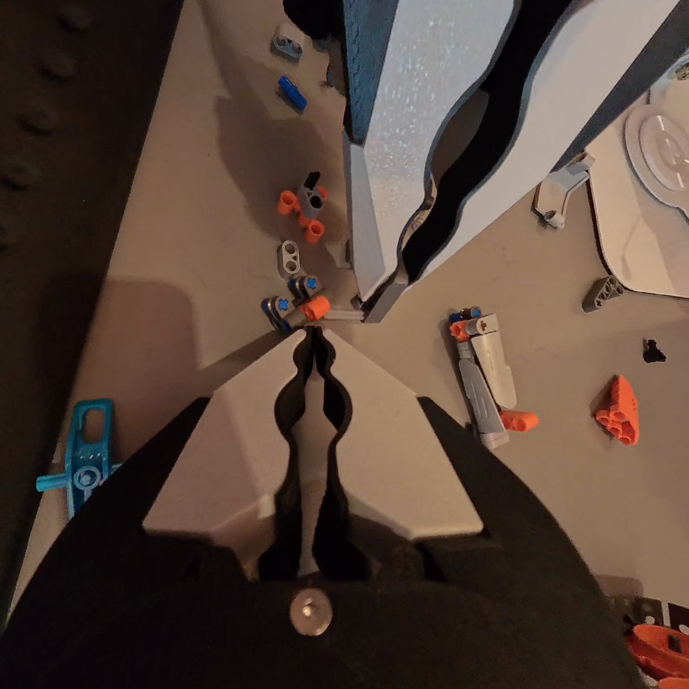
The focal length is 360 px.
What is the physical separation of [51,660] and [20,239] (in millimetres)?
118

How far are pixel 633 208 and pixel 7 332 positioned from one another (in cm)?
37.4

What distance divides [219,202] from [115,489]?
131mm

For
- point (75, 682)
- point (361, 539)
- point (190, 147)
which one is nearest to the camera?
point (75, 682)

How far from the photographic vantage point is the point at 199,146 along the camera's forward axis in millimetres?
160

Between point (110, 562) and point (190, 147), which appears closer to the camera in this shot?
point (110, 562)

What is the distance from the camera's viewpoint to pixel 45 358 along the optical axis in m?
0.11

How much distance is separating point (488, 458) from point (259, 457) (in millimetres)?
50

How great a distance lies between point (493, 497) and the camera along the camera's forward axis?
0.07 metres

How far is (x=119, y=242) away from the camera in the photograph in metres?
0.14

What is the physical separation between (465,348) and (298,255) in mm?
93

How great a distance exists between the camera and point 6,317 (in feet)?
0.33

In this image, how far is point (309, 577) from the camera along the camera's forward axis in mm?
140

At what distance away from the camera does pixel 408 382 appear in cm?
18.0

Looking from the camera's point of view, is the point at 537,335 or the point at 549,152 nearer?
the point at 549,152

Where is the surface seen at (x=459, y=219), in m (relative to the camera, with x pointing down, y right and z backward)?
(-0.039, 0.036, -0.120)

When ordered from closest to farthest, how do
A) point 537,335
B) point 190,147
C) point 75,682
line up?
point 75,682 < point 190,147 < point 537,335

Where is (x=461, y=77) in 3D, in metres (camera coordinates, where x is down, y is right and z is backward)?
(-0.061, 0.026, -0.089)

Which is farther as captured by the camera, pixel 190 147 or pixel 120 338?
pixel 190 147

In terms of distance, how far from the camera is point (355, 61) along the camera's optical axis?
3.21 inches

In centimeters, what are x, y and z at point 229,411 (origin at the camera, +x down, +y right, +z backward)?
(1.7, -2.9, -8.6)

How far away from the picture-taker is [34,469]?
102 mm

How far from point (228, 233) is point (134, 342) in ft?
0.20
